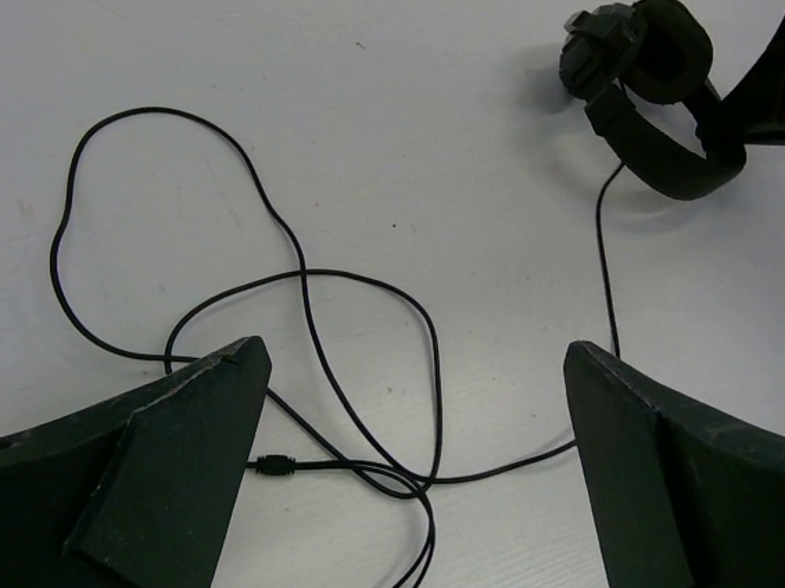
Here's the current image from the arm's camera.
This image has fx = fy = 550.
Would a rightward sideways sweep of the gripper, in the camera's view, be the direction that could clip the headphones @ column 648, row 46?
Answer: yes
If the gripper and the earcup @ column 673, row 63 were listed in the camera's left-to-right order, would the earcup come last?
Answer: yes
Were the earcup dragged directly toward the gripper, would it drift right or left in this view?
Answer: left
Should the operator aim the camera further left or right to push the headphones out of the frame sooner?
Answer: left
